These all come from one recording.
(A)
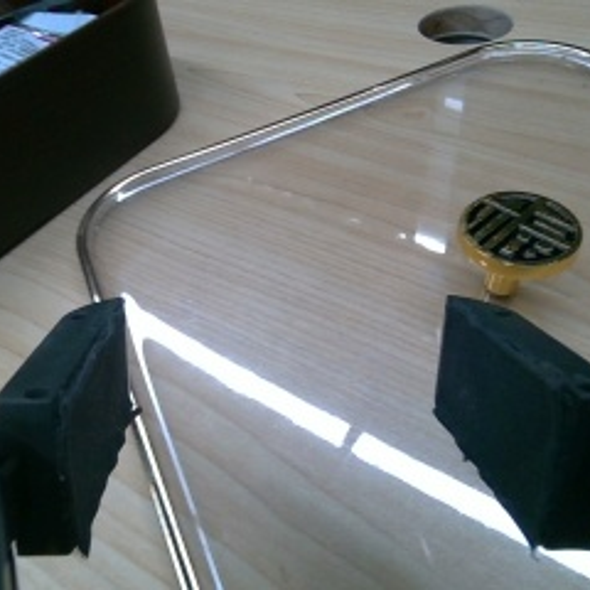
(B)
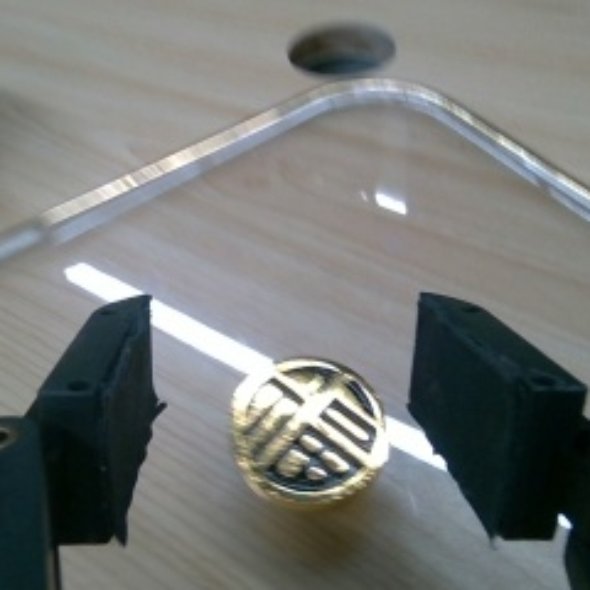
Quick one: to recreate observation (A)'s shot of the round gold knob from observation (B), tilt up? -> no
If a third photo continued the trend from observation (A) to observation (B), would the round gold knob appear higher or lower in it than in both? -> lower
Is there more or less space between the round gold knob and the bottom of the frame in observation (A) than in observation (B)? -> more
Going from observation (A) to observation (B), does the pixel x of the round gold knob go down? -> yes
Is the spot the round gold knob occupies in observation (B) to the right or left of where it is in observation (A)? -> left
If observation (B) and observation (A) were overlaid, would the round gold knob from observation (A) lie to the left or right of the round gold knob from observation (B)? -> right
